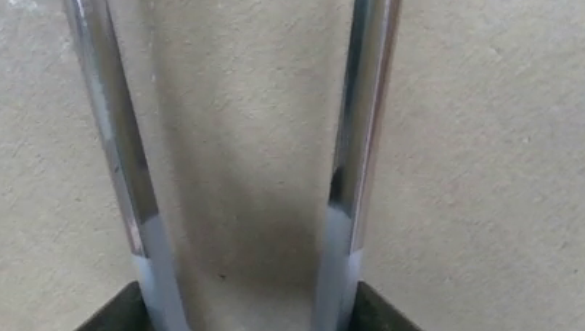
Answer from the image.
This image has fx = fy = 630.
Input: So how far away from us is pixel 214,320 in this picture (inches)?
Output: Close to 6.1 inches.
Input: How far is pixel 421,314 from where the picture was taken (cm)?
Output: Estimated at 15.1 centimeters.
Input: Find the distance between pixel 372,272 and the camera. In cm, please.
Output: That's 14.8 centimeters.
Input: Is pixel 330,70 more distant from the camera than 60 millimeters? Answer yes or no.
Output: yes
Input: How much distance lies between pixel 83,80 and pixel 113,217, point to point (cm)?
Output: Approximately 3.2 centimeters.
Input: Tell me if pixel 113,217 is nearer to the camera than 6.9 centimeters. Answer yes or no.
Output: no
